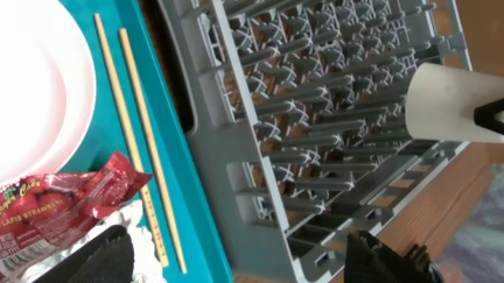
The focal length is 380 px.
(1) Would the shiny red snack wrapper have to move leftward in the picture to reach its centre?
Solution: no
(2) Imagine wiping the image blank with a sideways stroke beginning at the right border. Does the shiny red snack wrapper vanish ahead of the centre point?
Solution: no
